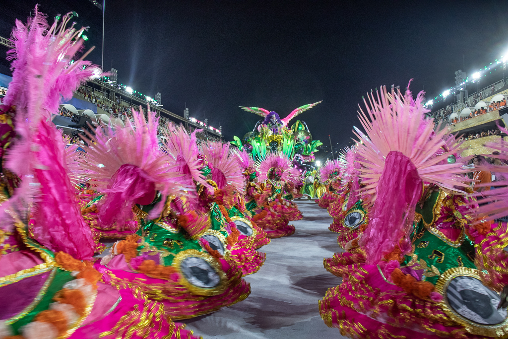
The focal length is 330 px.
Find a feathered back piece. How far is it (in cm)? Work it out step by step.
Position in the image: (398, 168)
Endpoints: (388, 256), (408, 90)
Size in the image = √((408 − 388)² + (256 − 90)²) = 167 px
True size ≈ 123.7 cm
Depth = focal length × true size ÷ size in the image = 330 × 123.7 ÷ 167 = 244.4 cm
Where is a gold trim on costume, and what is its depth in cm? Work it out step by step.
Position in the image: (211, 263)
Endpoints: (176, 254), (224, 291)
Size in the image = √((224 − 176)² + (291 − 254)²) = 61 px
True size ≈ 54.2 cm
Depth = focal length × true size ÷ size in the image = 330 × 54.2 ÷ 61 = 293.2 cm
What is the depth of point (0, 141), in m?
1.598
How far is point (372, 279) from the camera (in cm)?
257.9
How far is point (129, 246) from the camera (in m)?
2.840
